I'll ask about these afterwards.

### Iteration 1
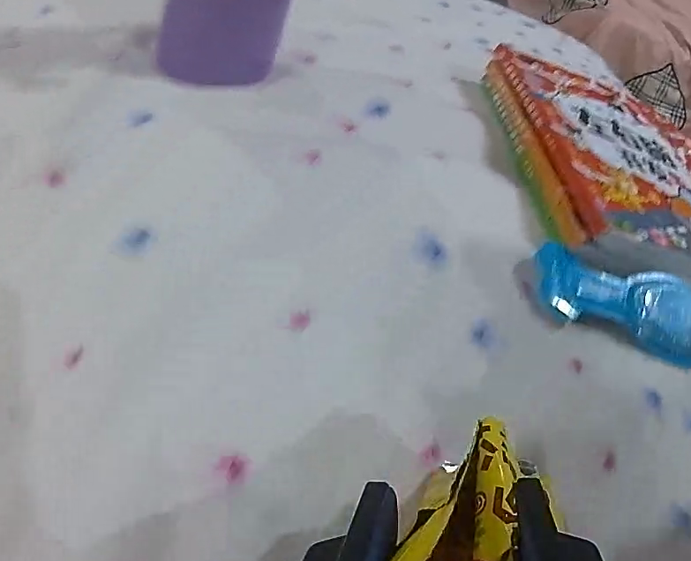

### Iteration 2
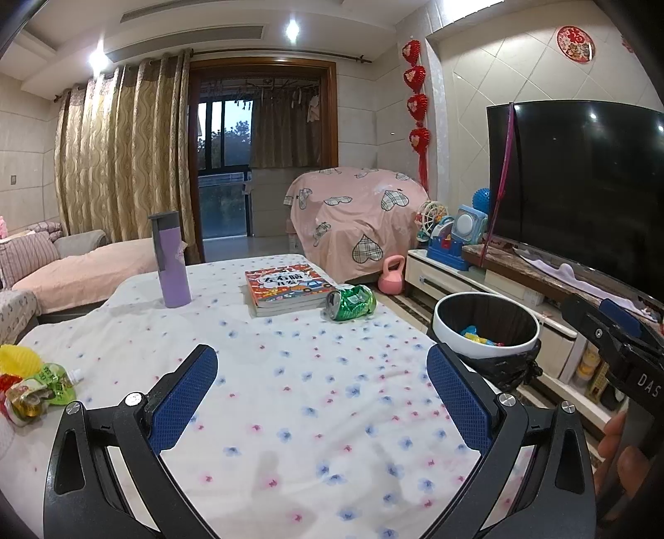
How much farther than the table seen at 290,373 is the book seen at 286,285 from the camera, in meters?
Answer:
0.211
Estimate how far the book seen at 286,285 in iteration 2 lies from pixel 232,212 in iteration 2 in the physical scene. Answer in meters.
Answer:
3.552
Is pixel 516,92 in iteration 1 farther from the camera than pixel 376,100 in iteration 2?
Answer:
No.
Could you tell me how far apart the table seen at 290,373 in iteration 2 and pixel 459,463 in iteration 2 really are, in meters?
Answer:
0.234
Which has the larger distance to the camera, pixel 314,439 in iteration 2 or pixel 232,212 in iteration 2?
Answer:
pixel 232,212 in iteration 2
